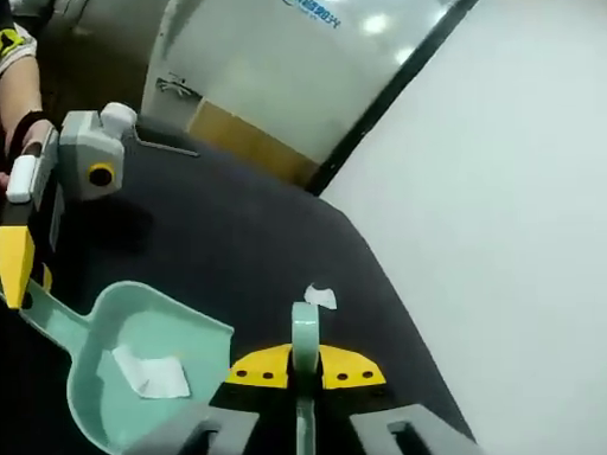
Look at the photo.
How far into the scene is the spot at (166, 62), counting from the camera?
About 0.623 meters.

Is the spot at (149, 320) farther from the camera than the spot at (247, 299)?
No.

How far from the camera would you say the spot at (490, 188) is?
About 0.443 meters.

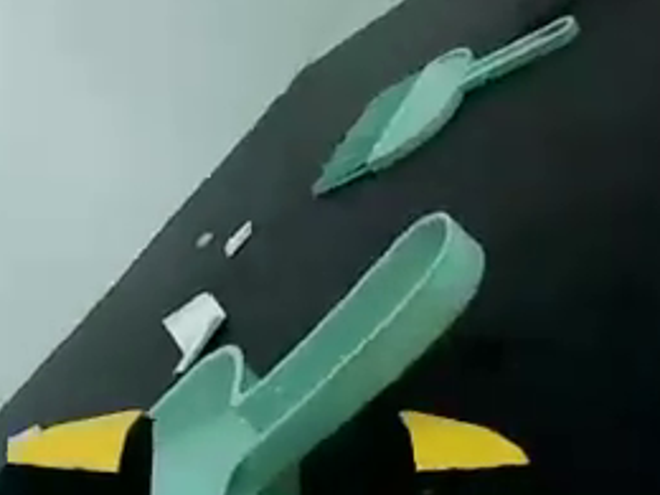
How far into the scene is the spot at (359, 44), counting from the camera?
About 0.719 meters.

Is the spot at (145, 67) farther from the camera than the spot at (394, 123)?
Yes.

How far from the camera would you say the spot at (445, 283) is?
About 0.107 meters.

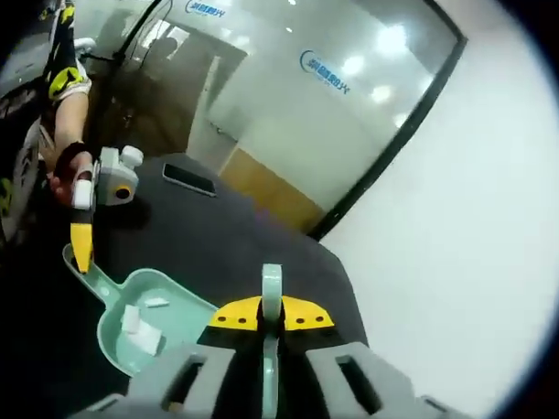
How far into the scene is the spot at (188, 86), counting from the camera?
About 0.661 meters.

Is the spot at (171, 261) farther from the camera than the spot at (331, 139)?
No.

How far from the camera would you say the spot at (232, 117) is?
About 0.748 meters.

